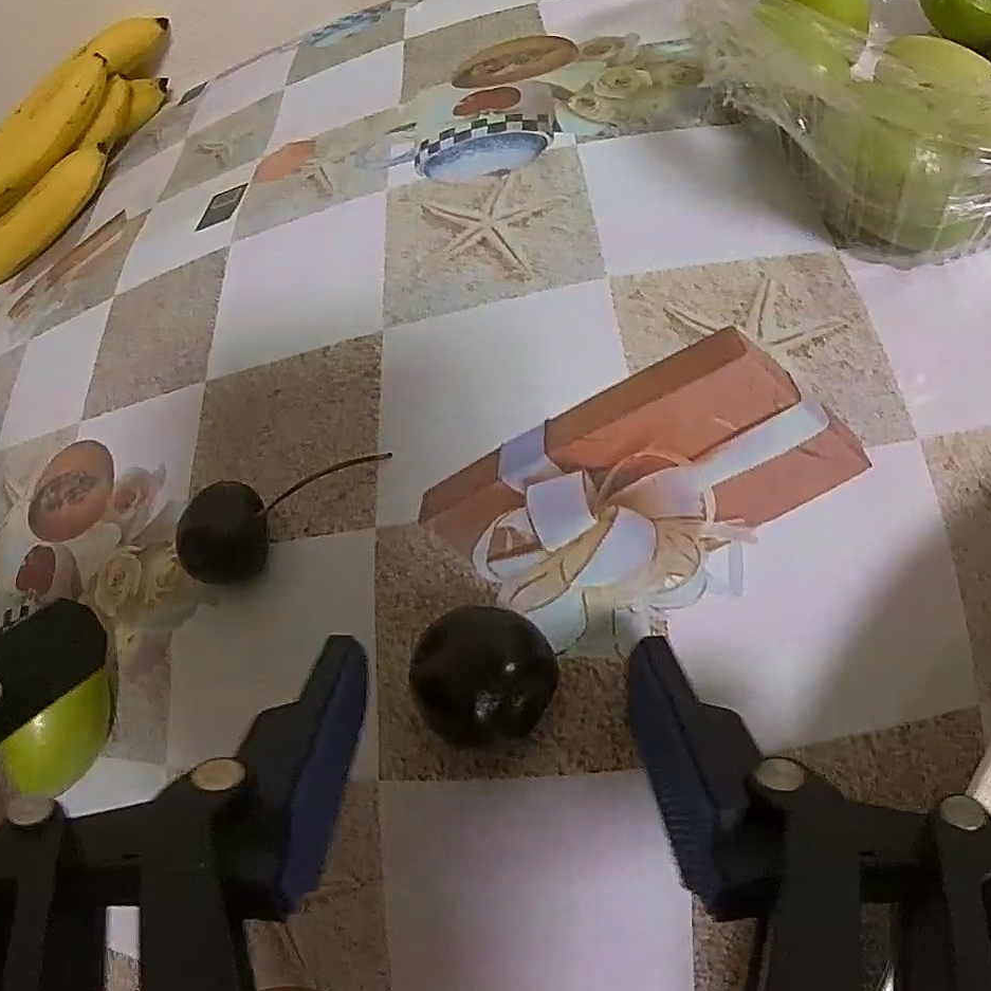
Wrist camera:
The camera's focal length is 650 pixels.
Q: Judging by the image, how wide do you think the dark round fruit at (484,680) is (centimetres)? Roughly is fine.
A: 3 centimetres
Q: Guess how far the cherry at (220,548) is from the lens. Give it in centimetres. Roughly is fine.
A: 15 centimetres
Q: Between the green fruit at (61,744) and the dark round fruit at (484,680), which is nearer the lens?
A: the dark round fruit
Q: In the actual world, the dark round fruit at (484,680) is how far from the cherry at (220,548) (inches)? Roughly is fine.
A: 3 inches
